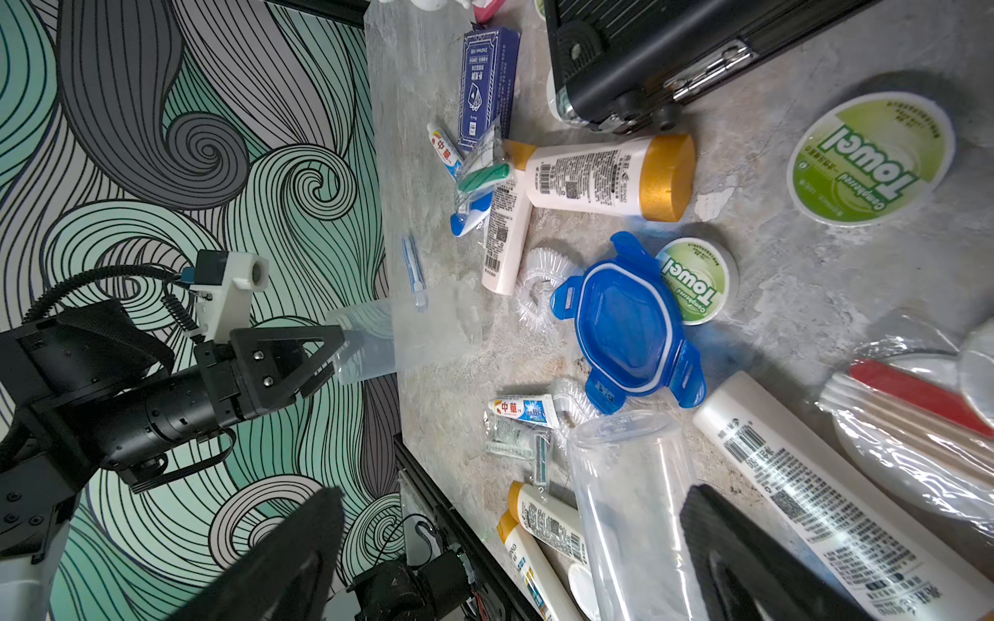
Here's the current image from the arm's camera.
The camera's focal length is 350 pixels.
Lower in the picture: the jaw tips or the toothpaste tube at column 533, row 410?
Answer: The jaw tips.
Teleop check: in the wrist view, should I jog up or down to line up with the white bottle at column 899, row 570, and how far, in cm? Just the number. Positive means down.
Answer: 5.6
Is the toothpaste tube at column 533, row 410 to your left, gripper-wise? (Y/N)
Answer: N.
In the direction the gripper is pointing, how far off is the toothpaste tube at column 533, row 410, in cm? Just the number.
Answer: 18.2
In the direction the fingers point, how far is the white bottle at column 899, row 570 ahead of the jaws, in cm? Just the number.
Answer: 1.5
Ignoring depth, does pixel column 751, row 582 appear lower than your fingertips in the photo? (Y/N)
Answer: Y.
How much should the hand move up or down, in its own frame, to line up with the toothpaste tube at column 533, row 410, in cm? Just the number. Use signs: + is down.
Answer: 13.2
